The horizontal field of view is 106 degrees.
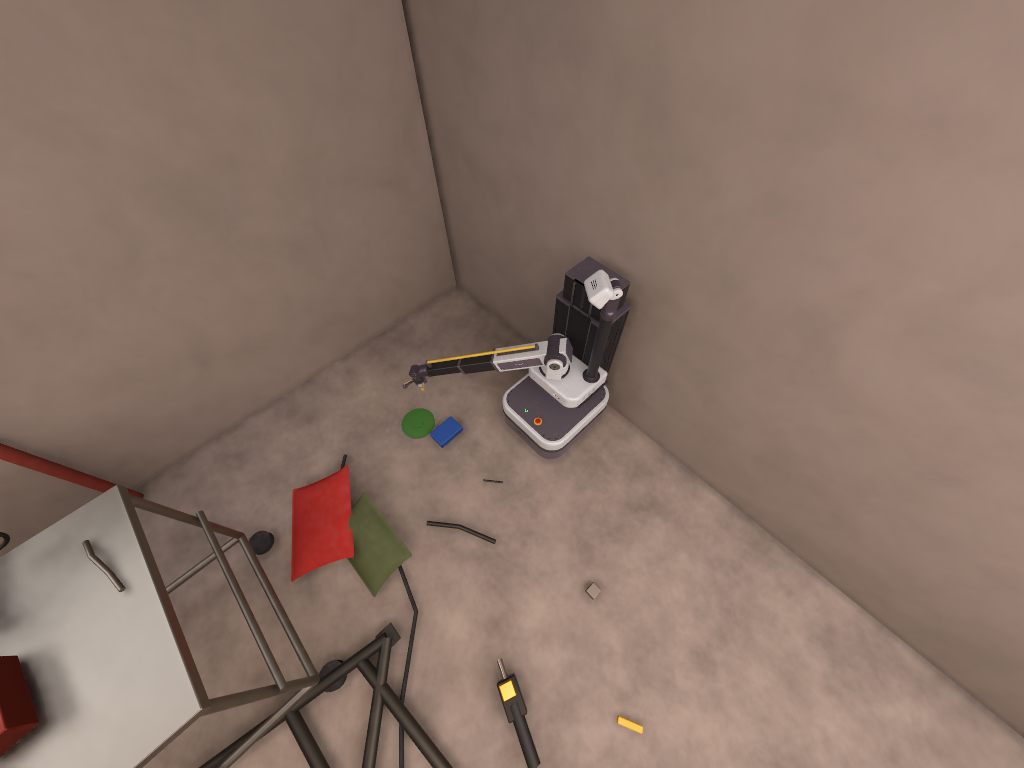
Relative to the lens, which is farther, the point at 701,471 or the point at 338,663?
the point at 701,471

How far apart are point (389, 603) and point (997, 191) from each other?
255.3 centimetres

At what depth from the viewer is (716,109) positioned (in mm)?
1118

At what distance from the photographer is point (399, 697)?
177.6 cm

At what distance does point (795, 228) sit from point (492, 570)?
1.962 m

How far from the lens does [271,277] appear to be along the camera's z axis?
2118mm

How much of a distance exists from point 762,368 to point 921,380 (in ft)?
1.458

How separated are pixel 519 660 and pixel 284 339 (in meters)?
2.242

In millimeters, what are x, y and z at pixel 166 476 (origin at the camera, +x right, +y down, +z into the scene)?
(-2135, 572, 2376)

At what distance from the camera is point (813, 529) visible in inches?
72.62

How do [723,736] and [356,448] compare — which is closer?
[723,736]

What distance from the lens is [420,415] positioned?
100.37 inches

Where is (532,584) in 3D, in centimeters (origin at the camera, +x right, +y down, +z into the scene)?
(10.7, 104.9, 201.1)

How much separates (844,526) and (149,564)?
2.655m

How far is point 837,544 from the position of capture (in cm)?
178.7

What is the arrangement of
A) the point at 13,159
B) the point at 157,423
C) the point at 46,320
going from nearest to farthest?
the point at 13,159, the point at 46,320, the point at 157,423

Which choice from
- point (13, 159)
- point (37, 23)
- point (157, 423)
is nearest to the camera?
point (37, 23)

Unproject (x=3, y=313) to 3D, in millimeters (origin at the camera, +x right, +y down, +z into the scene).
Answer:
(-1973, -274, 1492)

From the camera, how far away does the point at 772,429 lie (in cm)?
166.7

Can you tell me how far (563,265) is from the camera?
2.055 metres

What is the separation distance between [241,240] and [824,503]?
2.996m

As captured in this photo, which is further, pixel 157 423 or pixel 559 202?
pixel 157 423

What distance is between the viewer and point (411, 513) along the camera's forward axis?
7.286 feet
